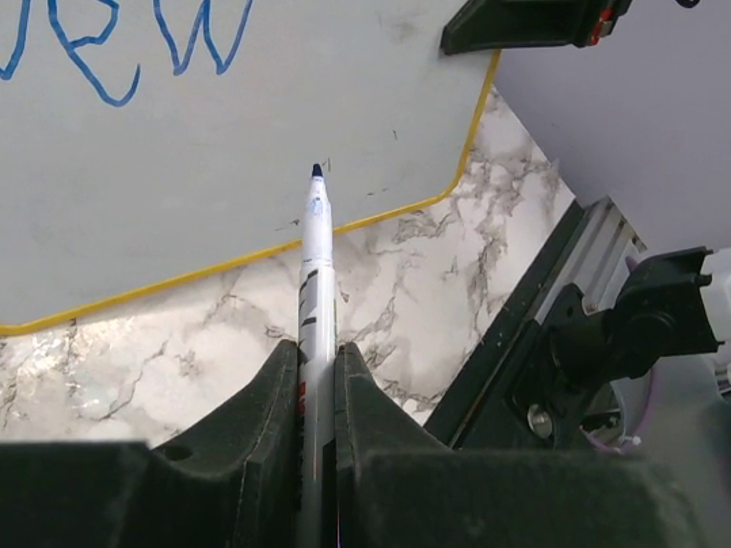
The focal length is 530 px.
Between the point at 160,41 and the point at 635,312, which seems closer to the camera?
the point at 160,41

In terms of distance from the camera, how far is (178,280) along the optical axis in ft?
0.935

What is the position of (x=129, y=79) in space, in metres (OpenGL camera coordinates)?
(-0.093, 0.077, -0.206)

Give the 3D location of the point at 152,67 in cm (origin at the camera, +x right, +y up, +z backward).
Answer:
(-8.5, 8.2, -20.9)

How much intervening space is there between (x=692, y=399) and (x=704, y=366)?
8.4cm

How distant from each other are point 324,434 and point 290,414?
1.1cm

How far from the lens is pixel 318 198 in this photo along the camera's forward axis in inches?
5.89

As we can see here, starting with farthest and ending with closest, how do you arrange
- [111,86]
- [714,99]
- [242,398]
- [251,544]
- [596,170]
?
[596,170]
[714,99]
[111,86]
[242,398]
[251,544]

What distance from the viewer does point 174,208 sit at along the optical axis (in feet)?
0.837

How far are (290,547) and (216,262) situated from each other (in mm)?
211

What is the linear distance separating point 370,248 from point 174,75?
0.768ft

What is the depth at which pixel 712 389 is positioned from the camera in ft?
2.290

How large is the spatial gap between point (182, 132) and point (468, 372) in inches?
11.96

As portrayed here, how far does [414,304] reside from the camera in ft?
1.417

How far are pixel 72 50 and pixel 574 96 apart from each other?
0.645 m

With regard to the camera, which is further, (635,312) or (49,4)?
(635,312)

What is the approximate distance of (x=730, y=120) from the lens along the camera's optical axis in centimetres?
61.9

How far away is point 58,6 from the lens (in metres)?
0.178

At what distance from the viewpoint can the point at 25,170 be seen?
0.667 ft

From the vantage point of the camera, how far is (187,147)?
9.40 inches

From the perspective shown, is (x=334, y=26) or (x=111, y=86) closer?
(x=111, y=86)

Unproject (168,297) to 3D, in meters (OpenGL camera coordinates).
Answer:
(-0.116, -0.014, -0.306)

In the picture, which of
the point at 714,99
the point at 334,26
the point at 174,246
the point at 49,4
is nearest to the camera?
the point at 49,4
